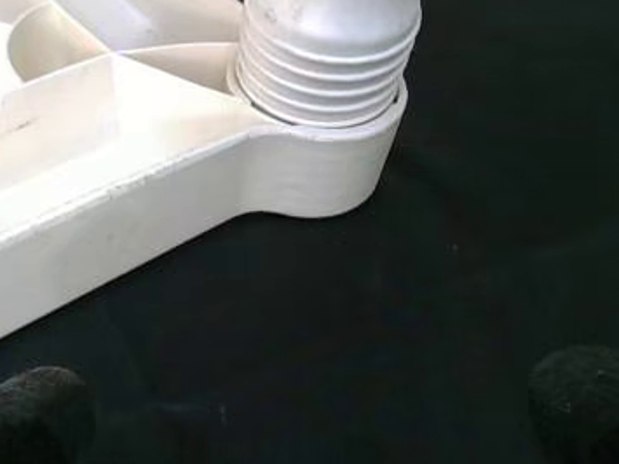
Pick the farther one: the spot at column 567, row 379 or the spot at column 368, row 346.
the spot at column 368, row 346
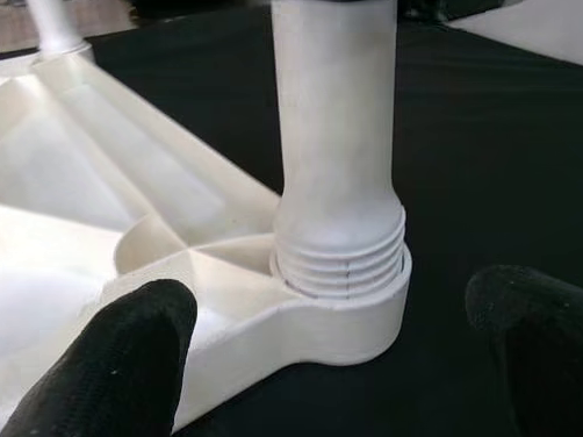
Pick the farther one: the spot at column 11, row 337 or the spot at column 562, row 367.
the spot at column 11, row 337
